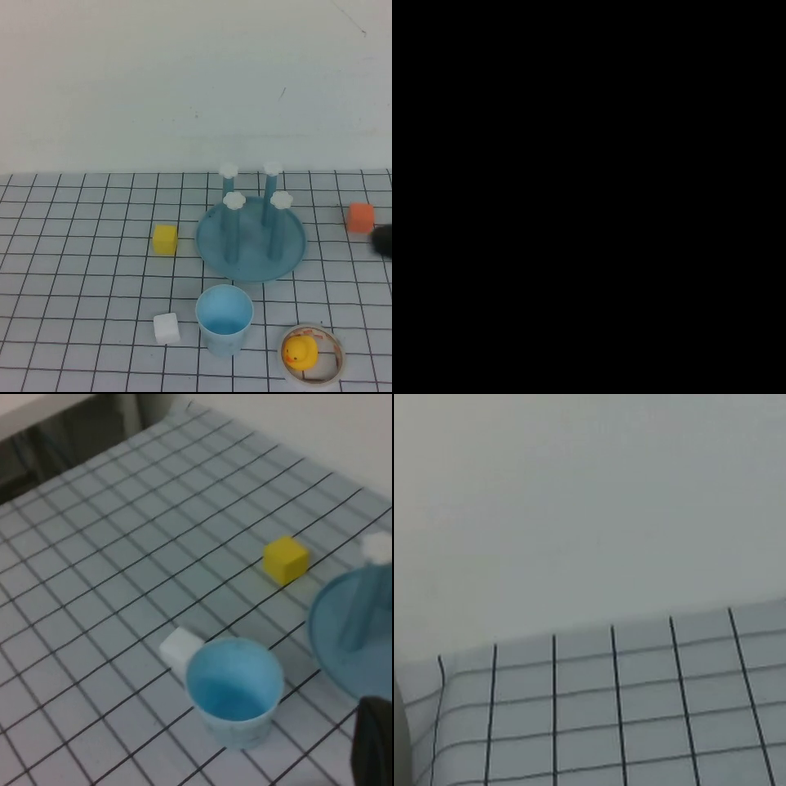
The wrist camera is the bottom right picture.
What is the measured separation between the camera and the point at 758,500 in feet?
2.35

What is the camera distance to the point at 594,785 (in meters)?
0.64

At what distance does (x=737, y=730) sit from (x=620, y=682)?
0.11 m

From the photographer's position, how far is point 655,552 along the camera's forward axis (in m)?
0.74

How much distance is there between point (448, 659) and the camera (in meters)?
0.79

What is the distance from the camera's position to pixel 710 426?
67.5 centimetres

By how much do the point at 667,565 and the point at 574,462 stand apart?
121 mm

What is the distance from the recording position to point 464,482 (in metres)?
0.69

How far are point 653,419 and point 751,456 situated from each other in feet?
0.27

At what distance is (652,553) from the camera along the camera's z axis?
2.433ft

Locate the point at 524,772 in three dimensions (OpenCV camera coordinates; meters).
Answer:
(-0.047, 0.132, 0.659)

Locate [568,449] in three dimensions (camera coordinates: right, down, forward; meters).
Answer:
(-0.015, -0.102, 0.680)

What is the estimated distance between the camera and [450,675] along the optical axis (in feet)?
2.54

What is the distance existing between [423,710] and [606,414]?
0.945 feet

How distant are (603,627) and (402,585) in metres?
0.17

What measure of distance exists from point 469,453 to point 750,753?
0.29m

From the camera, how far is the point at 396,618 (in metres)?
0.77

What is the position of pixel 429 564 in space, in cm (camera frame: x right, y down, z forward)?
(-12.6, -2.0, 73.6)
